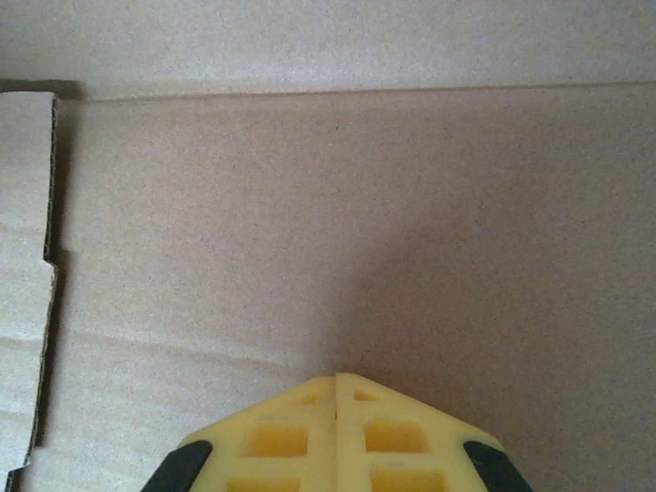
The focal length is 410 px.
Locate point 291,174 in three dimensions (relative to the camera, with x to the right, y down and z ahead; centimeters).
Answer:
(-0.9, -1.9, 10.4)

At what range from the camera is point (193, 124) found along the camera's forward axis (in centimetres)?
11.4

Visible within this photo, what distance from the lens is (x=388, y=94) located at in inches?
3.91

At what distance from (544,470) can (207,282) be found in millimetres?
89

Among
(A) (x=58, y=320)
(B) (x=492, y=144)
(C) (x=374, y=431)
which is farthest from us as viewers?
(A) (x=58, y=320)

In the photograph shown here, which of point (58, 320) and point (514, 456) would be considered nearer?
point (514, 456)

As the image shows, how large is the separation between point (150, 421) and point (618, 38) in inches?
5.74

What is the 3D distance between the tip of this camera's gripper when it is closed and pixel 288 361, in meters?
0.015

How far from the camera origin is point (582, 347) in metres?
0.083

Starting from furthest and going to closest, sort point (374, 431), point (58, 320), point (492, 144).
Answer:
1. point (58, 320)
2. point (492, 144)
3. point (374, 431)

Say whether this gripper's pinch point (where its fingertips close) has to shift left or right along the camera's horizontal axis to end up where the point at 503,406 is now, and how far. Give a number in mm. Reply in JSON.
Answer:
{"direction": "right", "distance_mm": 36}

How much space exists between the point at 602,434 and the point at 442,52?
0.090 m

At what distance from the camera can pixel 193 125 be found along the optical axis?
11.4 centimetres

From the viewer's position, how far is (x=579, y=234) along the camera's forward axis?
85 millimetres

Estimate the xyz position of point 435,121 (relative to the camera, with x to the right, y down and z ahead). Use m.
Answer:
(0.025, -0.031, 0.096)

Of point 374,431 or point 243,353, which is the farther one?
point 243,353

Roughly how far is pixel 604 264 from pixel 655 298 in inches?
0.43

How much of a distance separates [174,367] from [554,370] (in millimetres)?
92

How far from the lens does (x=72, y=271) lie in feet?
0.396

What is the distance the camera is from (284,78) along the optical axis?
10.8 centimetres

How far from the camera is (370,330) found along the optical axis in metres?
0.095

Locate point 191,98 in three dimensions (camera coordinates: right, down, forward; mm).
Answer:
(-39, -43, 115)

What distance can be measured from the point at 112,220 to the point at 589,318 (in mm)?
125

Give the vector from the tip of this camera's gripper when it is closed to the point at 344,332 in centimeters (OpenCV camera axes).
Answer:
(0.2, -1.5, 0.4)

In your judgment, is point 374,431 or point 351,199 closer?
point 374,431

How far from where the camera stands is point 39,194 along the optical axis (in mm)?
126

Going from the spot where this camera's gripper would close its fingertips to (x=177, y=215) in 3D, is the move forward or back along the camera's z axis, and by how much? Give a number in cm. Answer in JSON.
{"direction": "forward", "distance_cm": 1.9}
